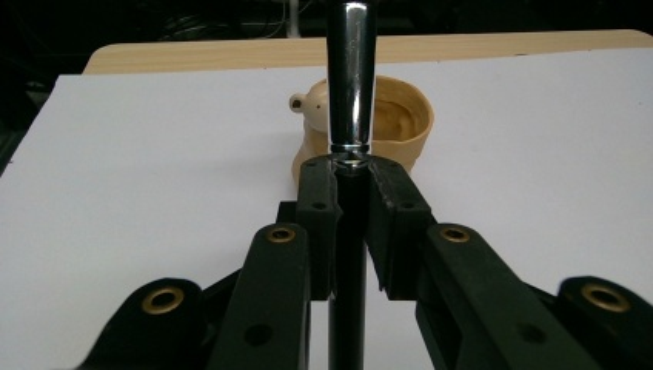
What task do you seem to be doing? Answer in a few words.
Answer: Gripping a rod-shaped object
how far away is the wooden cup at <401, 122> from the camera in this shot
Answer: Relative to the camera, the wooden cup at <401, 122> sits at a depth of 23.0 centimeters.
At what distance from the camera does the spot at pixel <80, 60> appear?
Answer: The distance from the camera to the spot at pixel <80, 60> is 131.9 centimeters.
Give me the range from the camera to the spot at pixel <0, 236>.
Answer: The spot at pixel <0, 236> lies at roughly 20.9 centimeters from the camera.
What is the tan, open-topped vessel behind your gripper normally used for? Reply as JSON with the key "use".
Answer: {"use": "holding small items"}
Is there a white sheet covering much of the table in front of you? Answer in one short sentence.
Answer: Yes, a white sheet covers much of the table.
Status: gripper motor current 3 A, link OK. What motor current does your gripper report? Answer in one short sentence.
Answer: The gripper motor current is 3 A.
